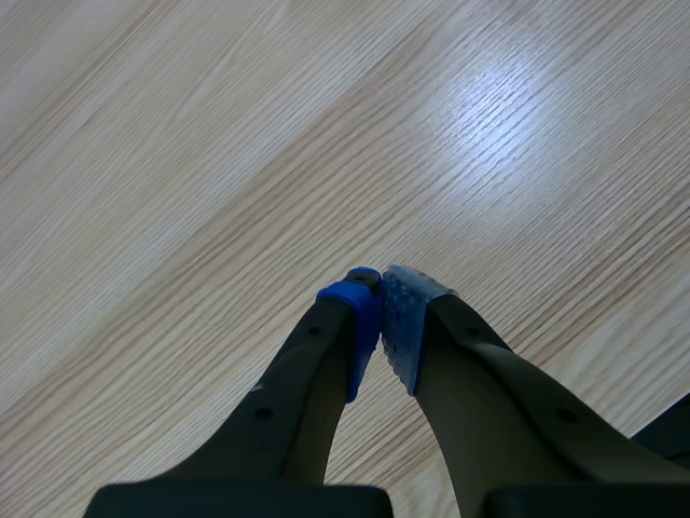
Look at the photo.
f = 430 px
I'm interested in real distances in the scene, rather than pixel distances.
distance from pixel [399, 56] to pixel [573, 371] = 17 centimetres.
depth to pixel [573, 371] = 16 centimetres.
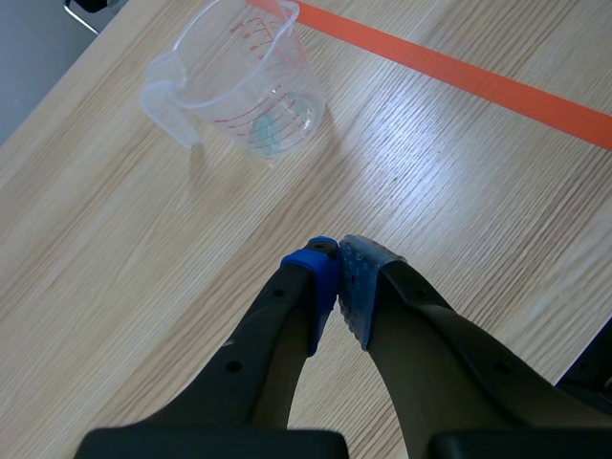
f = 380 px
distance from pixel [267, 120] to pixel [56, 387] = 27 centimetres.
depth to pixel [125, 52] = 44 centimetres.
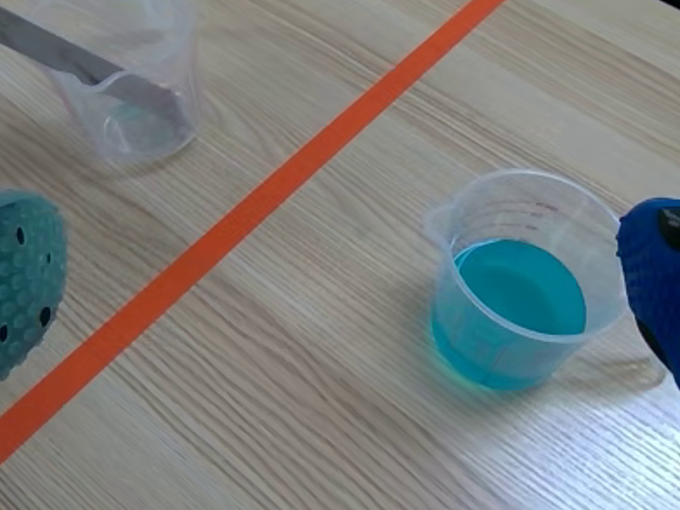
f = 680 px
distance from pixel [144, 28] to pixel [323, 274] = 20 centimetres.
depth to pixel [283, 496] = 34 centimetres.
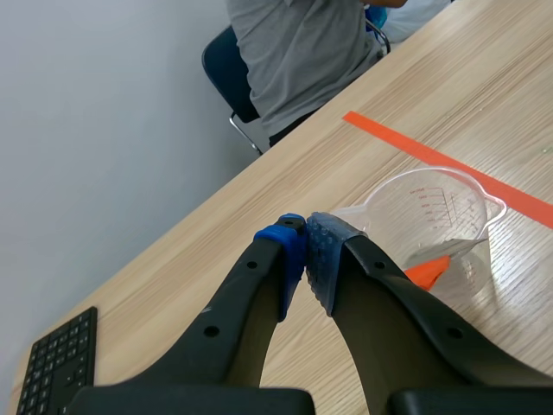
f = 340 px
distance from pixel [451, 328] to pixel [61, 314] = 71 centimetres.
depth to pixel [325, 170] = 46 centimetres.
